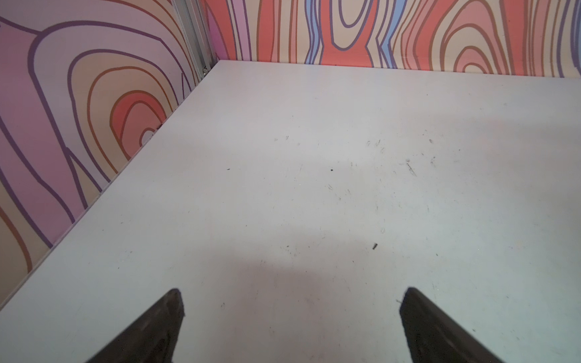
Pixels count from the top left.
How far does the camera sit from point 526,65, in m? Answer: Somewhere near 0.349 m.
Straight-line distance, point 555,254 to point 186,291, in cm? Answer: It comes to 28.1 cm.
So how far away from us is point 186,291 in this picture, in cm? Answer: 17.0 cm.
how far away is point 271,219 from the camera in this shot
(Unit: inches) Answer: Point 271,219 sits about 7.9 in away.
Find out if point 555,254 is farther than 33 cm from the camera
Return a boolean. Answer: False
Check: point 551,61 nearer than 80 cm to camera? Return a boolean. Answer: True
